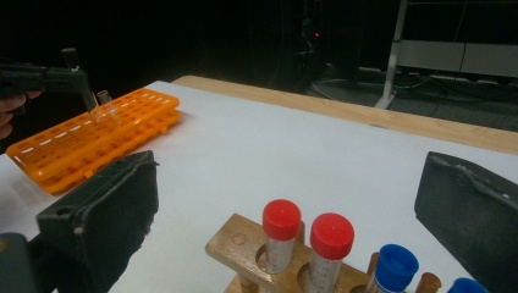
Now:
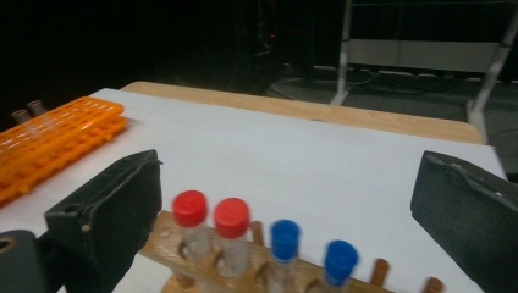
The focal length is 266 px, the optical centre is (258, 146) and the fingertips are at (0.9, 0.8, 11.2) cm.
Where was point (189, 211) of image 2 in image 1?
[284, 224]
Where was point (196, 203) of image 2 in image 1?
[290, 215]
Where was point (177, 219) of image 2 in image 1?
[268, 230]
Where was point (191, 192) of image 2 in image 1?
[283, 202]
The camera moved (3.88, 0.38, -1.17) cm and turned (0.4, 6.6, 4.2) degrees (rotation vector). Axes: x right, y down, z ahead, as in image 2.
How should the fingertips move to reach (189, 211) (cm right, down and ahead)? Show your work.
Match in image 1: (284, 224)
Lens distortion: small
Corrected for the turn = (284, 224) rotated by (-0.4, -6.6, -4.2) degrees = (259, 225)
Disparity in x = 259 - 189 = 70 px
Pixels from centre = 259 - 258 = 1 px
Depth = (focal length · move right - pixels from centre · move ahead) / disparity = (266 · 3.88 - 1 · (-1.17)) / 70 = (1032.08 - (-1.17)) / 70 = 1033.25 / 70 = 14.8 cm
Right of the camera = (x - centre x) · depth / focal length = (189 - 258) · 14.8 / 266 = -3.8 cm
Down from the camera = (y - centre y) · depth / focal length = (211 - 146) · 14.8 / 266 = 3.6 cm
Offset = (right, down, depth) - fingertips = (-3.8, 3.6, 14.8) - (0.9, 0.8, 11.2) = (-4.7, 2.8, 3.6) cm
If I closed now, would that point be between the fingertips? no
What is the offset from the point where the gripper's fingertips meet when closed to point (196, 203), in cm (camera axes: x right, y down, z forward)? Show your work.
Match in image 1: (290, 215)
Lens distortion: small
Corrected for the turn = (290, 215) rotated by (-0.4, -6.6, -4.2) degrees = (264, 215)
Disparity in x = 264 - 196 = 68 px
Pixels from centre = 264 - 258 = 6 px
Depth = (focal length · move right - pixels from centre · move ahead) / disparity = (266 · 3.88 - 6 · (-1.17)) / 68 = (1032.08 - (-7.02)) / 68 = 1039.1 / 68 = 15.3 cm
Right of the camera = (x - centre x) · depth / focal length = (196 - 258) · 15.3 / 266 = -3.6 cm
Down from the camera = (y - centre y) · depth / focal length = (203 - 146) · 15.3 / 266 = 3.3 cm
Offset = (right, down, depth) - fingertips = (-3.6, 3.3, 15.3) - (0.9, 0.8, 11.2) = (-4.5, 2.5, 4.1) cm
If I closed now, would that point be between the fingertips? no
